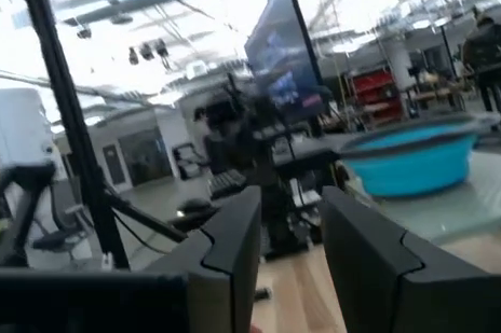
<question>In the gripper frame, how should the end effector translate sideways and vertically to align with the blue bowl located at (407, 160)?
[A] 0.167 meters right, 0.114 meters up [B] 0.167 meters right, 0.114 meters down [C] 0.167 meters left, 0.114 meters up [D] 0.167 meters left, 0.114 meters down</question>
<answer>B</answer>
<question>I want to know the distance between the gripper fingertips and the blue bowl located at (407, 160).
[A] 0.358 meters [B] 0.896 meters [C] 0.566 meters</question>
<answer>A</answer>
